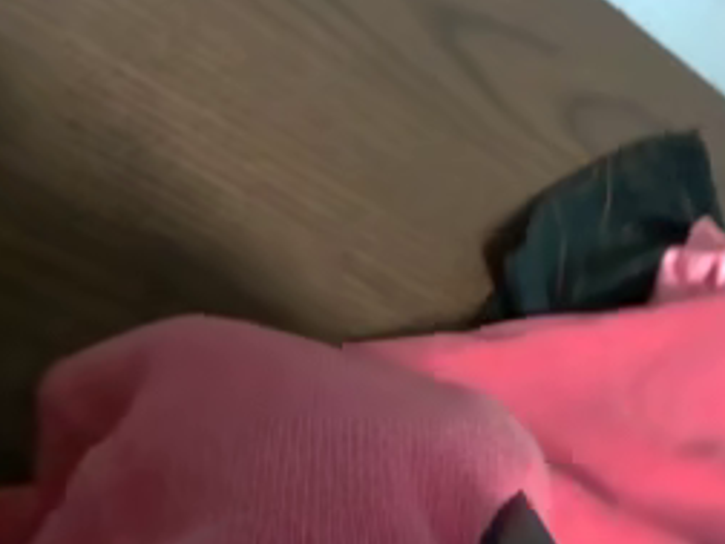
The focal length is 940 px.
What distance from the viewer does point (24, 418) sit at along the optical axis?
0.263 meters

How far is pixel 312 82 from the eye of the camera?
1.218 feet

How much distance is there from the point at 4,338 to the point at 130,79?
3.90 inches

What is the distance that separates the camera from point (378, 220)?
0.372 metres

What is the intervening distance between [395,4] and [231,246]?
16.0 centimetres

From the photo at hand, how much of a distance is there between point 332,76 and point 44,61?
0.120 metres

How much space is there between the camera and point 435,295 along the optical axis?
379 mm

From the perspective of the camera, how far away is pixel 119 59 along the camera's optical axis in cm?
31.7

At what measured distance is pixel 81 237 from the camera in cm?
29.0

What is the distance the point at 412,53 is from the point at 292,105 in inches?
3.26

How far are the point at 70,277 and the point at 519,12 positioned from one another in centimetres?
29.7

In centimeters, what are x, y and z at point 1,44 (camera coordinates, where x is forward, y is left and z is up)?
(29.2, 11.0, 7.0)

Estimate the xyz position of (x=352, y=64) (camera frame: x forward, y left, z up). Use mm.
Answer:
(389, 3, 87)

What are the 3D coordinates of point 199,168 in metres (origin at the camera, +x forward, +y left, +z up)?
(0.324, 0.055, 0.036)

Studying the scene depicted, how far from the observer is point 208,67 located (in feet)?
1.117

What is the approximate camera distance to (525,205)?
0.436 metres

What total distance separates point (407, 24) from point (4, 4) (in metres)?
0.183

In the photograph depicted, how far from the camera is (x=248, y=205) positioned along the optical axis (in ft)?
1.093
